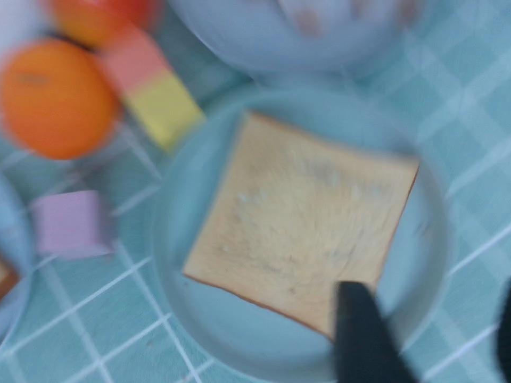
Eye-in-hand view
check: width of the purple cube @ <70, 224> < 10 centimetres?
Yes.
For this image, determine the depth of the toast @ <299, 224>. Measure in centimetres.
Looks like 27.4 centimetres.
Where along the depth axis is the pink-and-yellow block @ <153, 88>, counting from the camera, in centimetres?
Around 30.3 centimetres.
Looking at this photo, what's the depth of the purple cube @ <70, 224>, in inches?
It's roughly 11.5 inches from the lens.
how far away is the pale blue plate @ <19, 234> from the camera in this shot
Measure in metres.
Roughly 0.328 metres from the viewpoint.
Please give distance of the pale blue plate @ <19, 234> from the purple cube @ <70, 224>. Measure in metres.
approx 0.060 metres
